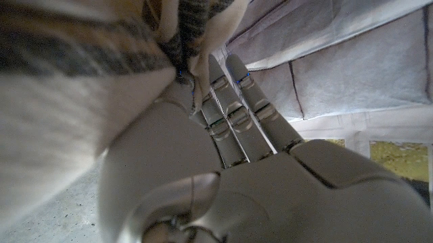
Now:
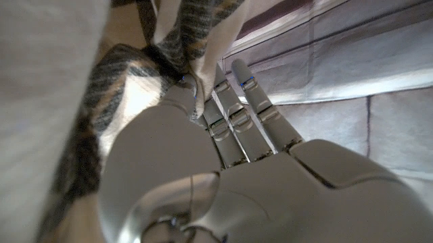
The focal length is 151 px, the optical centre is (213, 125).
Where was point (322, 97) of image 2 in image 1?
[357, 29]
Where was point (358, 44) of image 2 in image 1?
out of view
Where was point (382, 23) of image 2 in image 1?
out of view
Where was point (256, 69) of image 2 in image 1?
[263, 24]
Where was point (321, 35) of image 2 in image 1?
out of view
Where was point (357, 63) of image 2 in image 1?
out of view
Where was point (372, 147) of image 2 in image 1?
[432, 75]
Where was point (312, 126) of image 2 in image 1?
[347, 70]
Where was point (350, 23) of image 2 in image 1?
out of view
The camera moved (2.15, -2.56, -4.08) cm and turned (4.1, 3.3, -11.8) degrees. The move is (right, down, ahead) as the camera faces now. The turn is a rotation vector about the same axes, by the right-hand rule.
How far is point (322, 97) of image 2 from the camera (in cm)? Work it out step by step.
Same point in image 1: (357, 29)
Lens distortion: small, but non-square pixels can throw off triangulation
Depth ~ 32.0 cm
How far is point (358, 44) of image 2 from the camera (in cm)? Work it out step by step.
Same point in image 1: out of view, so can't triangulate
Depth ~ 27.0 cm
